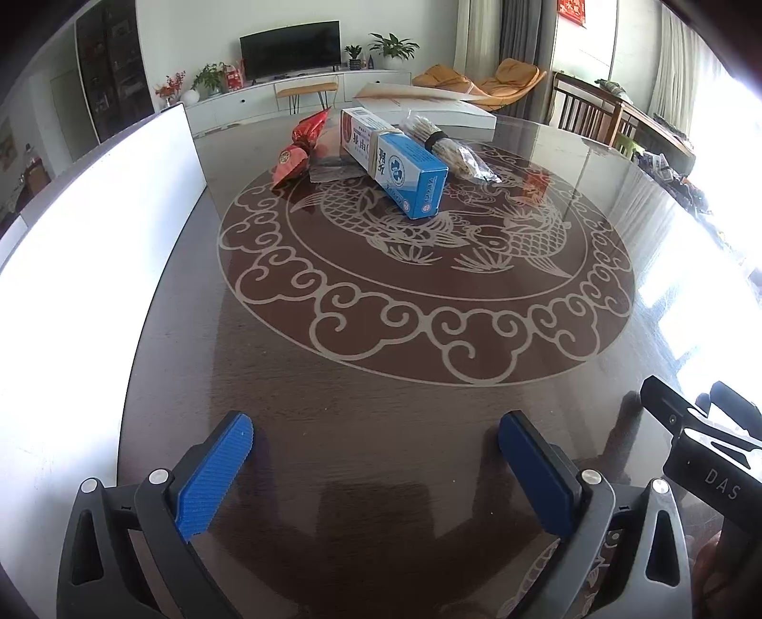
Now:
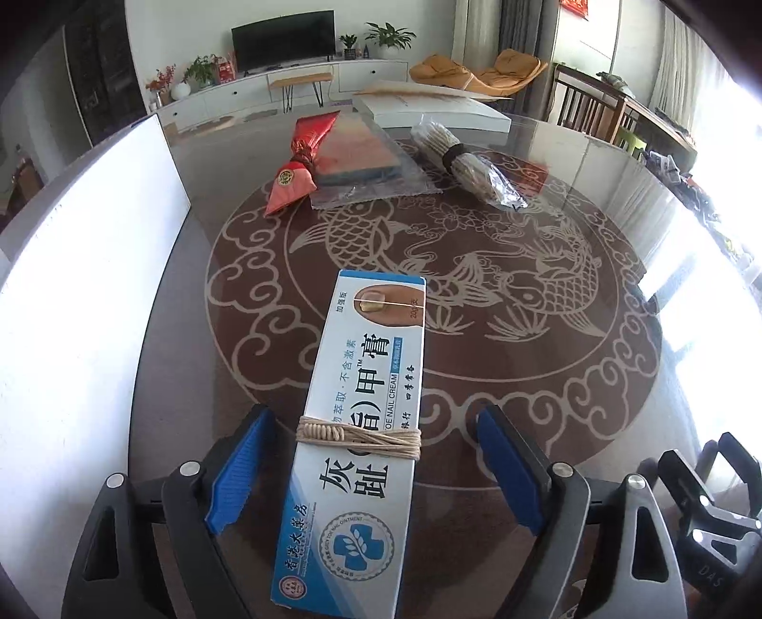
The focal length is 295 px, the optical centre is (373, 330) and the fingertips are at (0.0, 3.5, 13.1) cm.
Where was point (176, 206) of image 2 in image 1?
[193, 182]
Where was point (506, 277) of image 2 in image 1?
[474, 228]
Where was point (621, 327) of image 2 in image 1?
[589, 273]
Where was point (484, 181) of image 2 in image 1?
[458, 158]
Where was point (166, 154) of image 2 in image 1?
[188, 137]
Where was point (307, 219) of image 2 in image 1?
[307, 190]
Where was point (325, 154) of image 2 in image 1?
[323, 142]
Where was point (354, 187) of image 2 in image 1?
[347, 167]
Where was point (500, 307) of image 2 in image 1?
[467, 248]
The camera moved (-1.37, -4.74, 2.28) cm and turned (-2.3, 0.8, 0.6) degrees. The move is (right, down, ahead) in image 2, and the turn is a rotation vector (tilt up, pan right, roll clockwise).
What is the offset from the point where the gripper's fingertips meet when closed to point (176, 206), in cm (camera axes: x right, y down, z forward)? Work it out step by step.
Match in image 1: (193, 182)
Lens distortion: too large to triangulate
Depth by eye ≈ 18.8 cm
Right of the camera ≈ -16.3 cm
Down from the camera ≈ -10.4 cm
From the fingertips = (right, down, depth) - fingertips = (-16.3, -10.4, 18.8) - (0.0, 3.5, 13.1) = (-16.3, -13.9, 5.7) cm
Between the fingers? no
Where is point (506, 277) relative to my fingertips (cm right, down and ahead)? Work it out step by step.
Match in image 1: (474, 228)
Lens distortion: too large to triangulate
Depth by eye ≈ 16.5 cm
Right of the camera ≈ 8.1 cm
Down from the camera ≈ -3.3 cm
From the fingertips = (right, down, depth) - fingertips = (8.1, -3.3, 16.5) - (0.0, 3.5, 13.1) = (8.1, -6.8, 3.4) cm
Between the fingers? no
